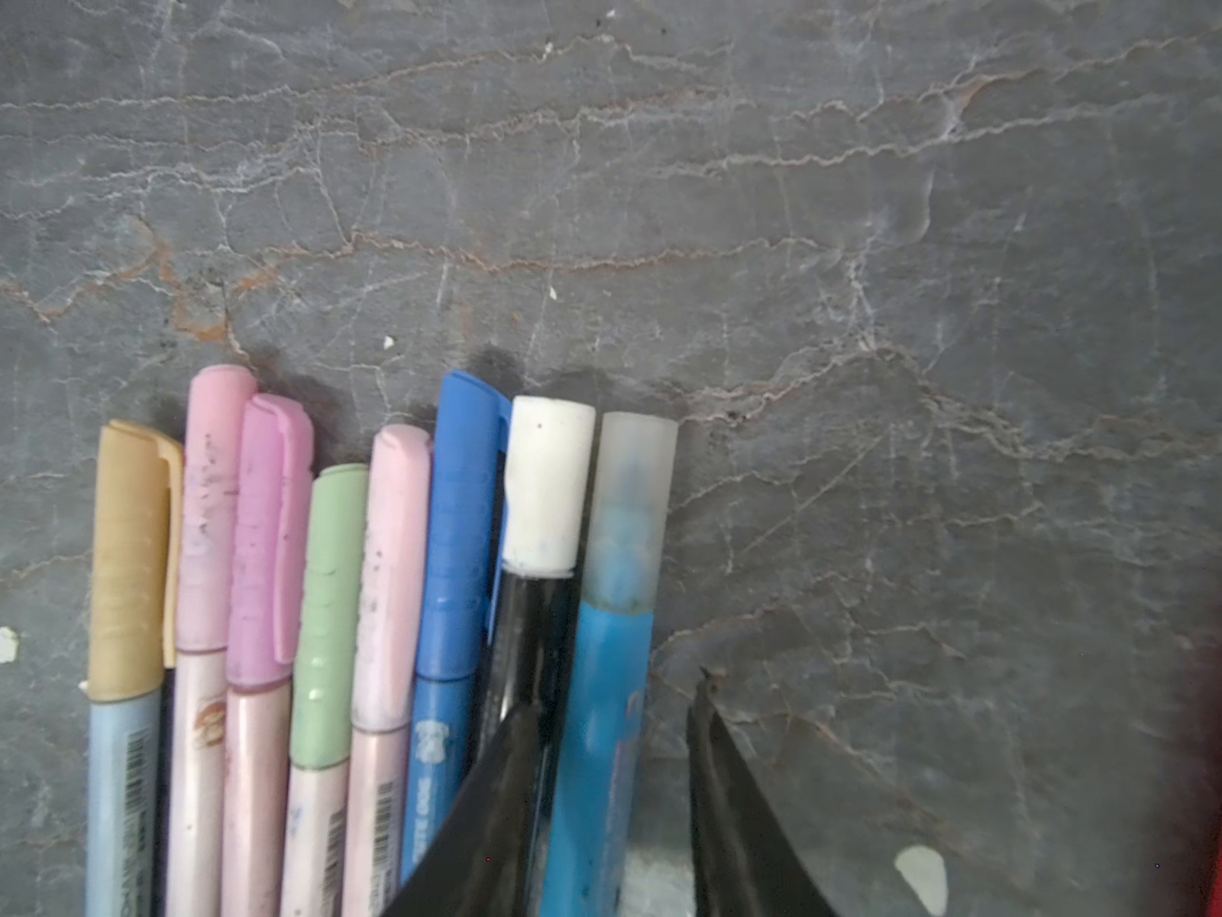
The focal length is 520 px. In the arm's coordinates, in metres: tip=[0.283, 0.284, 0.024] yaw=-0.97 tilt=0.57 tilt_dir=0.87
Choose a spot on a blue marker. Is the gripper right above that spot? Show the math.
Blue marker: pixel (601, 763)
Where the gripper would land: (605, 735)
Offset right in the picture ≈ -0.001 m
Offset up in the picture ≈ -0.005 m
Picture right, in the arm's axes = (cos(yaw), sin(yaw)) = (cos(-0.97), sin(-0.97)) = (0.565, -0.825)
Picture up, in the arm's axes = (-sin(yaw), cos(yaw)) = (0.825, 0.565)
Move = offset right * picture right + offset up * picture up = -0.001 * (0.565, -0.825) + (-0.005) * (0.825, 0.565) = (-0.005, -0.002) m
Goal = tip + move = (0.283, 0.284) + (-0.005, -0.002) = (0.278, 0.282) m
Length of the move = sqrt((-0.005)^2 + (-0.002)^2) = 0.005 m
Lined up (within 0.02 m)? 0.005 < 0.02, so yes
